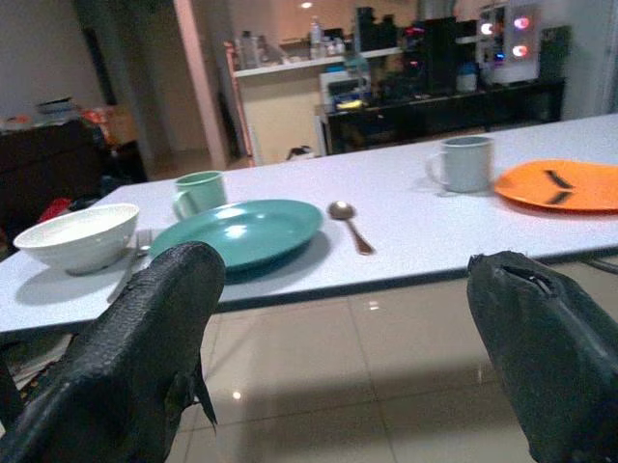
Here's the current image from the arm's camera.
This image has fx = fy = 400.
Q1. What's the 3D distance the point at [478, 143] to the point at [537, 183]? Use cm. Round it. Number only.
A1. 11

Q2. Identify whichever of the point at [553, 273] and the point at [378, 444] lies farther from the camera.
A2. point at [378, 444]

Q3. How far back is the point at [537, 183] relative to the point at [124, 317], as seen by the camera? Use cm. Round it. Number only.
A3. 53

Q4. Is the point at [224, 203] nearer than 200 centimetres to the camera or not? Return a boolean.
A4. true

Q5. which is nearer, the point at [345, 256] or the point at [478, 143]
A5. point at [345, 256]

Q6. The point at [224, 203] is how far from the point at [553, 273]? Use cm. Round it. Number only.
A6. 61

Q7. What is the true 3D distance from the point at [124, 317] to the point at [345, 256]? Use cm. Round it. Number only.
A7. 42

